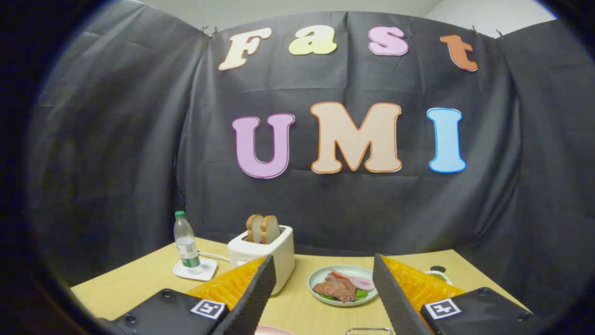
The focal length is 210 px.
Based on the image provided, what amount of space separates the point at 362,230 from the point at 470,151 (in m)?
0.57

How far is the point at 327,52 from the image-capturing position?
762 mm

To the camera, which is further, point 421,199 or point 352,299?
point 421,199

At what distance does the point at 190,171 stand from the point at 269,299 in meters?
0.78

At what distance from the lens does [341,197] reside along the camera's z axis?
754 mm

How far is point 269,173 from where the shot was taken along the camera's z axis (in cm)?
83.4

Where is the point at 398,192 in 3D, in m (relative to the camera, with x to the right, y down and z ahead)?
(0.370, 0.104, 0.688)

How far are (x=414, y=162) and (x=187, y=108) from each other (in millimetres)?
1155

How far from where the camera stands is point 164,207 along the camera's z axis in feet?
2.97

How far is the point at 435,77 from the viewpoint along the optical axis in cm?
62.7

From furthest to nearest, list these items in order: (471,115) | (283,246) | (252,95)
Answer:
(252,95), (471,115), (283,246)

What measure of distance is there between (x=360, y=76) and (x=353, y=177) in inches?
18.26

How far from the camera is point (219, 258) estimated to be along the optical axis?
0.64 m

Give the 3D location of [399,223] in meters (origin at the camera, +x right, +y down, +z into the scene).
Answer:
(0.385, 0.246, 0.687)

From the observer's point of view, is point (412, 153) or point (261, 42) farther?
point (261, 42)

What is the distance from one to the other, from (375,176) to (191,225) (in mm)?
937

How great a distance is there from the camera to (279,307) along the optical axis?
38.9 cm

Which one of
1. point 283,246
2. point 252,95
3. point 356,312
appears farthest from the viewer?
point 252,95

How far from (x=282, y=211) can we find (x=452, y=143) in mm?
746

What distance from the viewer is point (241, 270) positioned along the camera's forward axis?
11.2 centimetres

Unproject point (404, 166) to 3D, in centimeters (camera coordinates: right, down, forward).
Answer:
(38.7, -0.7, 68.0)

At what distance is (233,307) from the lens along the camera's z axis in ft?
0.23

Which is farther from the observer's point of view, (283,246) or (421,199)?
(421,199)
